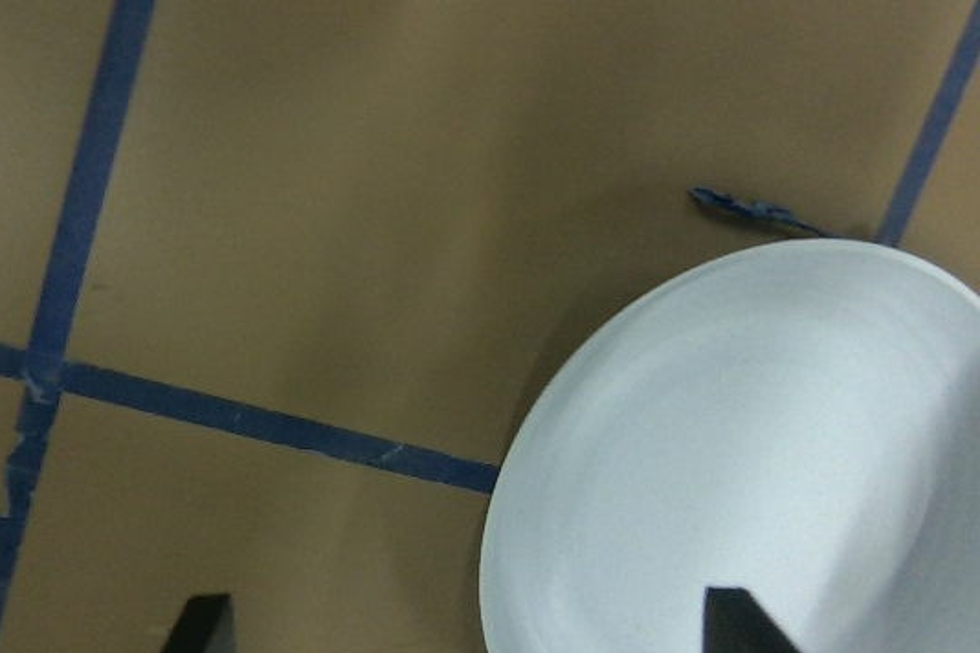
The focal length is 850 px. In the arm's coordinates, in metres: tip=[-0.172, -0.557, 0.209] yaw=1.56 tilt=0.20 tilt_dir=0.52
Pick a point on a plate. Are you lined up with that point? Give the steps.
Plate: at (760, 494)
Going straight down, the gripper lands at: (397, 386)
Offset right in the picture ≈ 0.132 m
Offset up in the picture ≈ -0.049 m
Picture right, in the arm's axes = (cos(yaw), sin(yaw)) = (cos(1.56), sin(1.56)) = (0.011, 1.000)
Picture up, in the arm's axes = (-sin(yaw), cos(yaw)) = (-1.000, 0.011)
Move = offset right × picture right + offset up × picture up = 0.132 × (0.011, 1.000) + (-0.049) × (-1.000, 0.011) = (0.050, 0.131) m
Goal = tip + move = (-0.172, -0.557) + (0.050, 0.131) = (-0.122, -0.426) m
Length of the move = √(0.050² + 0.131²) = 0.140 m
Lined up (within 0.02 m)? 0.140 ≥ 0.02, so no
